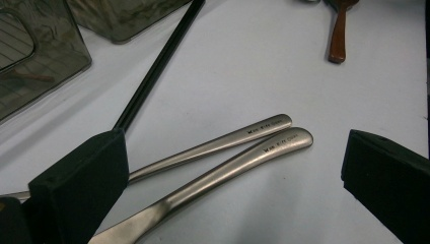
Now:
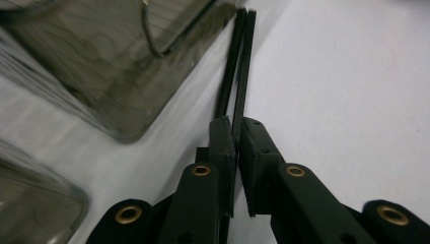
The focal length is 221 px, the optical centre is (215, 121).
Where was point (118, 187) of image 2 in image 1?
[108, 60]
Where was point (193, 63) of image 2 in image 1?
[162, 15]
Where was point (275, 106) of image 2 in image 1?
[204, 39]
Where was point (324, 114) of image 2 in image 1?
[230, 44]
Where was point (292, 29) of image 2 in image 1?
[225, 10]
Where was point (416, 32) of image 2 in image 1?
[297, 18]
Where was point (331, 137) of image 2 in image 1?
[230, 53]
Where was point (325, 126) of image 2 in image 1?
[229, 49]
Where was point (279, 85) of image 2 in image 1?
[209, 31]
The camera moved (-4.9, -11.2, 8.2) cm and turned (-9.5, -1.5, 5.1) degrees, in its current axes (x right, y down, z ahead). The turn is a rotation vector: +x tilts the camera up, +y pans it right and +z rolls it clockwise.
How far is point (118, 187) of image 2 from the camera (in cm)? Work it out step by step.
Match in image 1: (108, 60)
Lens distortion: small
Without the rotation = (108, 60) rotated by (9.5, 1.5, -5.1) degrees = (102, 30)
Parallax in y = 30 - 187 = -157 px
Pixels from centre = 30 - 121 = -91 px
Depth = (focal length * move down - pixels from centre * move ahead) / parallax = (221 * (-11.2) - (-91) * 8.2) / (-157) = (-2475.2 - (-746.2)) / (-157) = -1729 / (-157) = 11.0 cm
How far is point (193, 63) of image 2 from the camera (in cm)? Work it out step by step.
Match in image 1: (162, 15)
Lens distortion: small
Without the rotation = (162, 15) rotated by (9.5, 1.5, -5.1) degrees = (151, -28)
Parallax in y = -28 - 63 = -91 px
Pixels from centre = -28 - 121 = -149 px
Depth = (focal length * move down - pixels from centre * move ahead) / parallax = (221 * (-11.2) - (-149) * 8.2) / (-91) = (-2475.2 - (-1221.8)) / (-91) = -1253.4 / (-91) = 13.8 cm
